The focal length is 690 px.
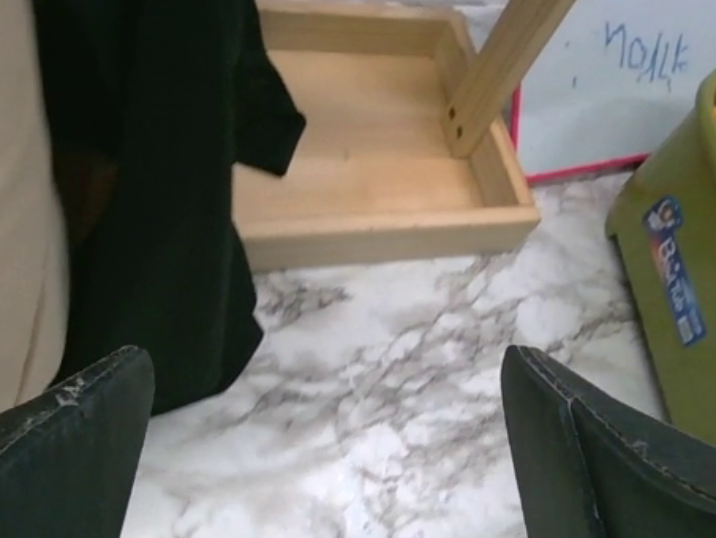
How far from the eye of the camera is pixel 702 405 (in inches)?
20.17

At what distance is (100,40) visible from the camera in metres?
0.171

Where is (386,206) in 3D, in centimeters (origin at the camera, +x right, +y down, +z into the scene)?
(2.4, -5.3, 58.5)

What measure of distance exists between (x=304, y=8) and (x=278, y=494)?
16.10 inches

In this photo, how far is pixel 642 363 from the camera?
0.591 meters

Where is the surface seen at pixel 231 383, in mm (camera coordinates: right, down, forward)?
(-88, 80, 479)

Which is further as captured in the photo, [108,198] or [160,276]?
[160,276]

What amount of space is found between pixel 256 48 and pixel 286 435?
1.090 ft

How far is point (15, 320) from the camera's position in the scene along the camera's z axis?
0.691ft

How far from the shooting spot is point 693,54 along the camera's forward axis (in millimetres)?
653

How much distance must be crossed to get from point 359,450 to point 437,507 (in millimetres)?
68

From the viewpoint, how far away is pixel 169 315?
0.301 m

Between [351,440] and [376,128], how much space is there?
284 mm

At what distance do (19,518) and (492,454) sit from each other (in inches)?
18.05

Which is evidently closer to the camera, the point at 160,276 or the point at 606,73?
the point at 160,276

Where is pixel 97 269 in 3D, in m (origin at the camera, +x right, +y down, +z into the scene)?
(-0.095, 0.000, 0.251)

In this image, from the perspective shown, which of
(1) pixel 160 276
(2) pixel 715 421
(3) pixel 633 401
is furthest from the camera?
(3) pixel 633 401

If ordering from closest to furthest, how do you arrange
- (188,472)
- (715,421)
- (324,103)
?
(188,472), (715,421), (324,103)

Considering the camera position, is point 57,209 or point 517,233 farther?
point 517,233

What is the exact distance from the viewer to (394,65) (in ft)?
2.180

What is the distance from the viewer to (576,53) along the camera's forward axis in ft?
1.962

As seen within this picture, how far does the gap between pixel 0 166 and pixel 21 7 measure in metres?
0.041

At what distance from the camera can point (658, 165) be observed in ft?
1.877
